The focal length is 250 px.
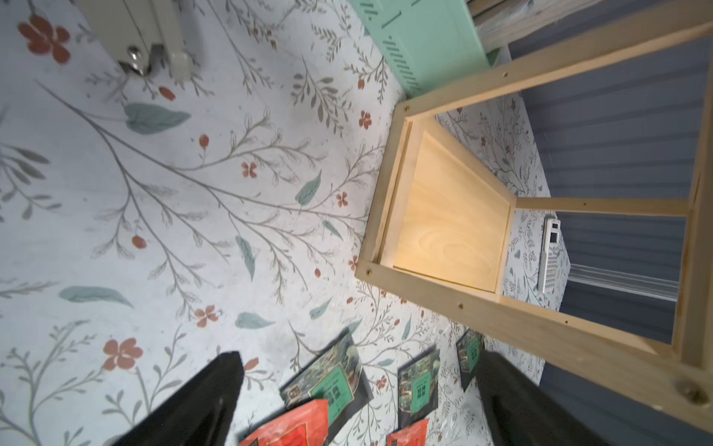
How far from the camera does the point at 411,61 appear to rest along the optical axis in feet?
0.81

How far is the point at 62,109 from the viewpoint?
13.0 centimetres

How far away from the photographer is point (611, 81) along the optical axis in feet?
1.35

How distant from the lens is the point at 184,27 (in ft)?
0.52

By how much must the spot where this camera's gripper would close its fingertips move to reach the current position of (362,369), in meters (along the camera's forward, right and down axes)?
(0.174, 0.007, 0.098)

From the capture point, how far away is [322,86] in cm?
22.0

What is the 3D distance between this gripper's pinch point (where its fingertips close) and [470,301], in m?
0.10

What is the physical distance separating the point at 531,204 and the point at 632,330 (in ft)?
1.94

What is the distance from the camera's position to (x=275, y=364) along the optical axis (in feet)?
0.70

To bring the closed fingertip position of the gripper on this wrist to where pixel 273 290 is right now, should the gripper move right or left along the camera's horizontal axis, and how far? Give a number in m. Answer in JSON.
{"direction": "left", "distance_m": 0.068}

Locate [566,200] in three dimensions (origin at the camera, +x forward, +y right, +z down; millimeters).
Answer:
(400, 338, -33)

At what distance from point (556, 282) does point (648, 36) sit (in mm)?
743

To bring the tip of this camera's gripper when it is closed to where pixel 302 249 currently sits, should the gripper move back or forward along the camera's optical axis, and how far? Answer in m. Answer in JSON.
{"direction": "forward", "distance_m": 0.125}

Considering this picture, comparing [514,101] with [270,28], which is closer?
[270,28]

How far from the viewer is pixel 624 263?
70.1cm

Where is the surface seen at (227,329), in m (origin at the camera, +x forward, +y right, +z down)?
(0.187, -0.096, 0.075)

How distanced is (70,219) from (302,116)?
157mm

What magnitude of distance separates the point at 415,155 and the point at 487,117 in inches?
8.48

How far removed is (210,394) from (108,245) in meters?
0.12

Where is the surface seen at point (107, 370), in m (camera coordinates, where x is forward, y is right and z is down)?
(0.148, -0.148, 0.082)

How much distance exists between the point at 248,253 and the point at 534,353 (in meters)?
0.19

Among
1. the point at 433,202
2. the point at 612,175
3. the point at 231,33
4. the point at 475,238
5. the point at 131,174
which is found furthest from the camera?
the point at 612,175

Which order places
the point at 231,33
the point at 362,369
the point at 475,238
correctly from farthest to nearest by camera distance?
the point at 475,238 > the point at 362,369 > the point at 231,33

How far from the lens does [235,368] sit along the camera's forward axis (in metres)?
0.09

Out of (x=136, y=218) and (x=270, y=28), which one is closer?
(x=136, y=218)

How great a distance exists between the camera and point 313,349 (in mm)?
234
